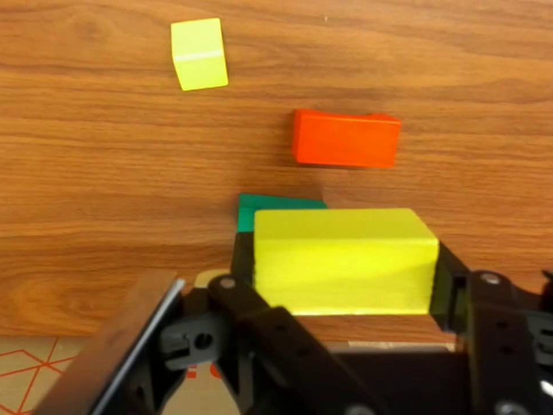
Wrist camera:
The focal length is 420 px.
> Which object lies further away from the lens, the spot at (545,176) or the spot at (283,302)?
the spot at (545,176)
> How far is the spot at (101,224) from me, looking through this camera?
289 millimetres
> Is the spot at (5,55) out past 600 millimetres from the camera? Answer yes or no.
no
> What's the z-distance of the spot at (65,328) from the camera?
315 millimetres
